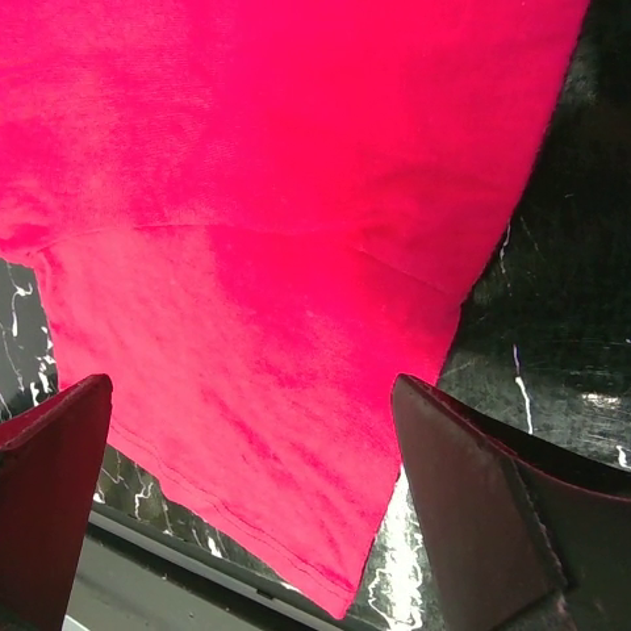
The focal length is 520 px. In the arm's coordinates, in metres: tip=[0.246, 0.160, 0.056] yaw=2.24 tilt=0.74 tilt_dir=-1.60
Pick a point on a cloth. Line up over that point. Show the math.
Cloth: pixel (255, 197)
Going straight down, the gripper lands at: (322, 334)
Error right in the picture ≈ -0.026 m
Error up in the picture ≈ 0.045 m
Picture right, in the arm's axes = (cos(yaw), sin(yaw)) = (cos(2.24), sin(2.24)) = (-0.620, 0.784)
Picture up, in the arm's axes = (-sin(yaw), cos(yaw)) = (-0.784, -0.620)
Move = error right * picture right + error up * picture up = -0.026 * (-0.620, 0.784) + 0.045 * (-0.784, -0.620) = (-0.019, -0.048) m
Target = tip + move = (0.246, 0.160) + (-0.019, -0.048) = (0.227, 0.112) m
Length of the move = sqrt((-0.019)^2 + (-0.048)^2) = 0.052 m
Already lined up (within 0.02 m)? 0.052 >= 0.02, so no
